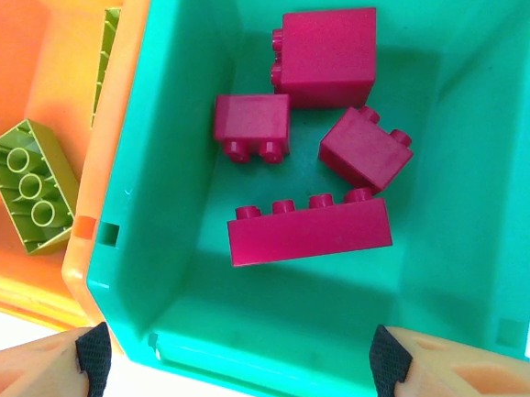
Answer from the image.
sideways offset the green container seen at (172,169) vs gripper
left by 0.024 m
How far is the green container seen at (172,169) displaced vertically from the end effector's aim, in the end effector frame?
up by 0.028 m
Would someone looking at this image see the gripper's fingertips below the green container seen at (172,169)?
yes
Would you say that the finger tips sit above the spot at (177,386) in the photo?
yes
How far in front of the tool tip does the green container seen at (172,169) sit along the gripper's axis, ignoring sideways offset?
0.058 m
